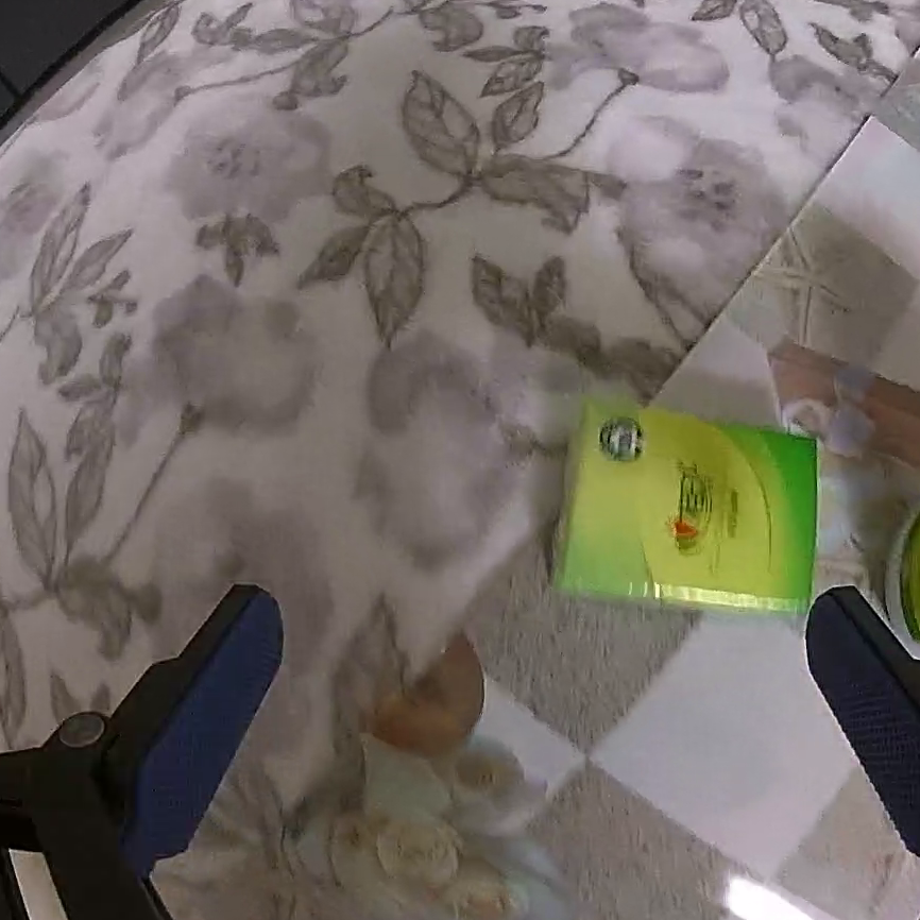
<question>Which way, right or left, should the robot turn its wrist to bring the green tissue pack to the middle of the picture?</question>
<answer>right</answer>
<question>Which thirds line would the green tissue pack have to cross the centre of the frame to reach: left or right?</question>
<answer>left</answer>
